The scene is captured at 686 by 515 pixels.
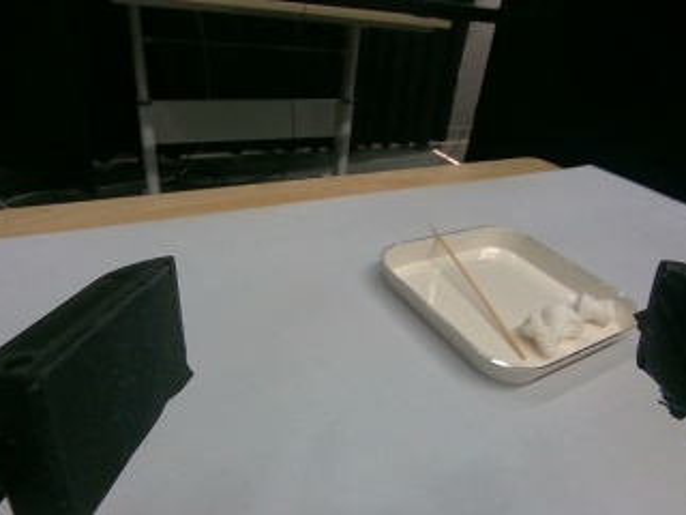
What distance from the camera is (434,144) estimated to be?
2.58 m

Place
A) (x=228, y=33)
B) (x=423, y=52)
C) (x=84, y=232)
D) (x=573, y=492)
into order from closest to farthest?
(x=573, y=492)
(x=84, y=232)
(x=228, y=33)
(x=423, y=52)

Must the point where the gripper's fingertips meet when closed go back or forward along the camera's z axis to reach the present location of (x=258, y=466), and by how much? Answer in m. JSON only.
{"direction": "forward", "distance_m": 0.100}

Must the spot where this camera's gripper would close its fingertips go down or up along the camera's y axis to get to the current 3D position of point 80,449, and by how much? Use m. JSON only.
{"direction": "down", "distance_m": 0.017}

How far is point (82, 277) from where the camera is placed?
322 mm

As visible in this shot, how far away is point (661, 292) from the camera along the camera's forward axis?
0.08 m

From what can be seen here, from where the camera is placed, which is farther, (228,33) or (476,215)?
(228,33)

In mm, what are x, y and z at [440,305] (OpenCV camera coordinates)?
(70, 35, 330)

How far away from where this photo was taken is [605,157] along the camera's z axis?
1033 millimetres

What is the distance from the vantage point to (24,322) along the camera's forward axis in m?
0.28

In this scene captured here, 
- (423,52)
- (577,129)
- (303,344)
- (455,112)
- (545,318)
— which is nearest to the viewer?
(303,344)

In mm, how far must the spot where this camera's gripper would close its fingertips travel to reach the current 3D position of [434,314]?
189

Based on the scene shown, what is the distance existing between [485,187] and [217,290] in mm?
357

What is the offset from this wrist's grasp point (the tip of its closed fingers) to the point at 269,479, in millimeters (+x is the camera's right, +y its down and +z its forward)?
(-48, 91, 95)

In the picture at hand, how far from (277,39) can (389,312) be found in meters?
1.69

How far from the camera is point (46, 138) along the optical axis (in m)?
1.51

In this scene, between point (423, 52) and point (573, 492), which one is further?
point (423, 52)

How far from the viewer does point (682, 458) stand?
23.6cm

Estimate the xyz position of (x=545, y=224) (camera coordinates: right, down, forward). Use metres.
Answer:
(0.211, -0.035, 0.473)

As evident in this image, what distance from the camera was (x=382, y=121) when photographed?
2.37m

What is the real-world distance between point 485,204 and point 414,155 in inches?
78.65

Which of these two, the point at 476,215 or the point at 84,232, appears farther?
the point at 476,215

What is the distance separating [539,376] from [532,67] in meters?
1.17

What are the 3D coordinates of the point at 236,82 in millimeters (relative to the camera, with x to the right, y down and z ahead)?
(-394, -653, 1757)

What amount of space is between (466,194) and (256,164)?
1.73 meters

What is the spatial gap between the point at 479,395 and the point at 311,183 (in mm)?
356

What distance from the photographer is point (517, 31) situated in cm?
124.5
